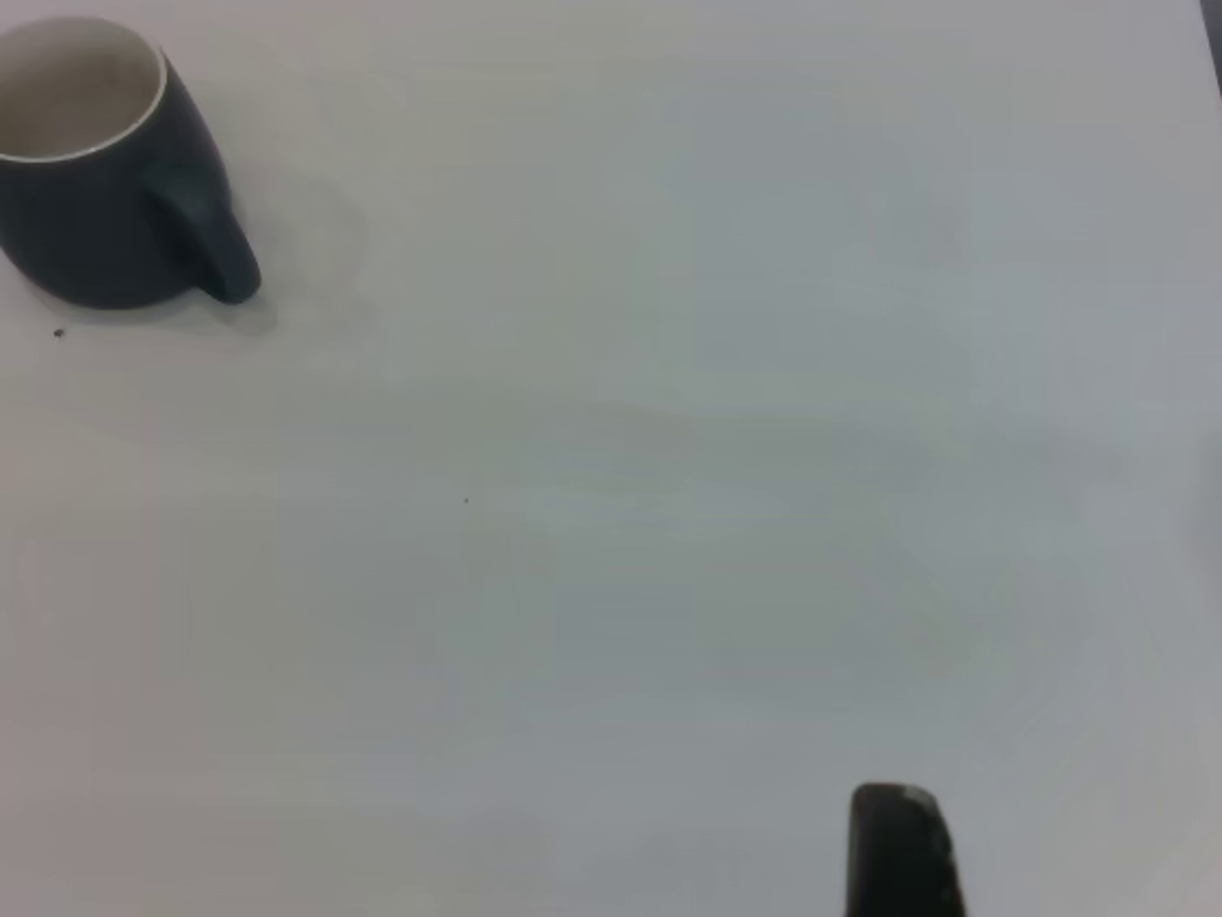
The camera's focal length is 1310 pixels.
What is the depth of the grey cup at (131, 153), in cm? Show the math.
True span ≈ 11.1 cm
Edges: (131, 29), (131, 308)
Span in the image = 308 − 29 = 279 px
Depth = focal length × true span ÷ span in the image = 1310 × 11.1 ÷ 279 = 52.1 cm
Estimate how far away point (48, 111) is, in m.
0.525
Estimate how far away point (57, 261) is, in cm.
52.6
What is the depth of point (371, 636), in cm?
50.0
